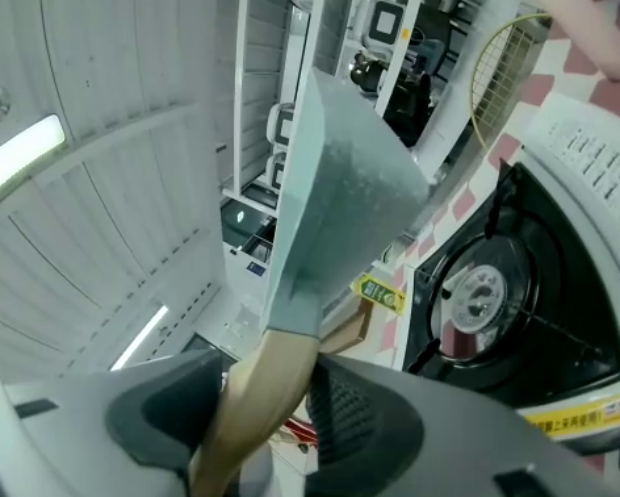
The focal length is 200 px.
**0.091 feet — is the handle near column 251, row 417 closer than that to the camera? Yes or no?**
no

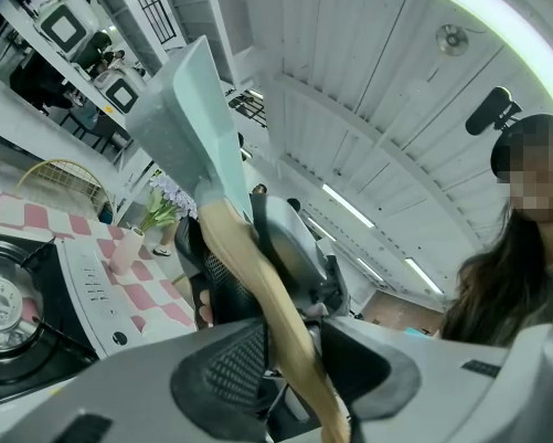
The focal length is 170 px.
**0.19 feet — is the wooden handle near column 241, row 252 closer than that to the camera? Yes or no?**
no

